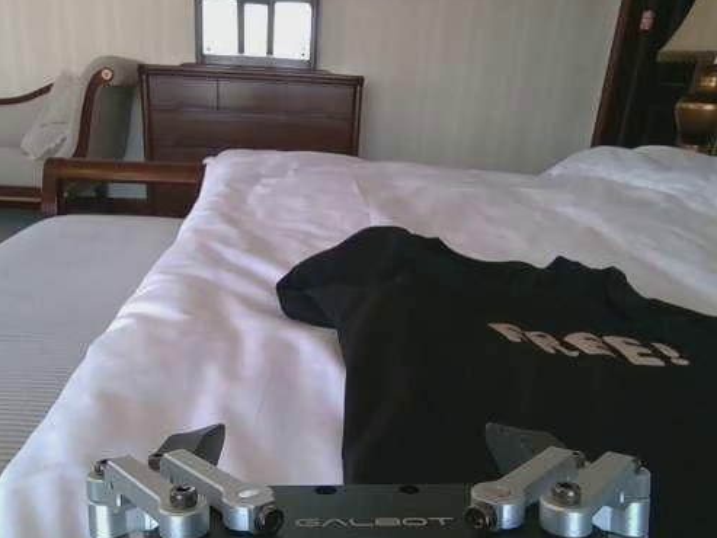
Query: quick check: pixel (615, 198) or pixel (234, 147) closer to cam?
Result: pixel (615, 198)
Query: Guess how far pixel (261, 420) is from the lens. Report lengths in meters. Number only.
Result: 0.37
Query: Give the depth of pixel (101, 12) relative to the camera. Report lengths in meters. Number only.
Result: 3.24
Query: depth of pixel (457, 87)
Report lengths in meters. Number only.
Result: 3.62
